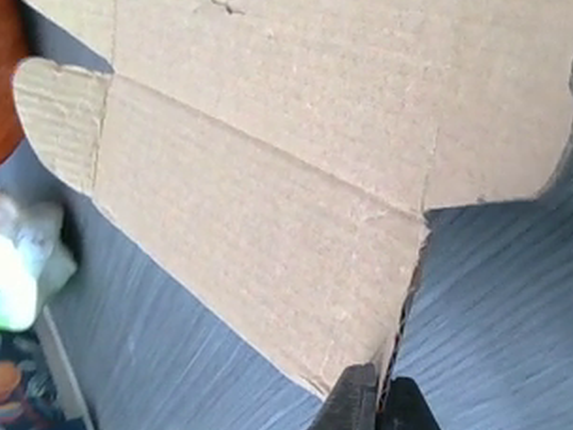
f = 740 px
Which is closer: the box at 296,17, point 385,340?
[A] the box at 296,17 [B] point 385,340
B
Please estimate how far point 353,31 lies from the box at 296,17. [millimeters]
22 mm
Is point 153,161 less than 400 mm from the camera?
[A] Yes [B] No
A
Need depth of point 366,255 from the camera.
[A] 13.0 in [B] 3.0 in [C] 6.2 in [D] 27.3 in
C
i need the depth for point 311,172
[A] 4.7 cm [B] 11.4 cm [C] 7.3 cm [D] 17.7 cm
D
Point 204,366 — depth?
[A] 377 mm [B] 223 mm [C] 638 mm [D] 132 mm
A
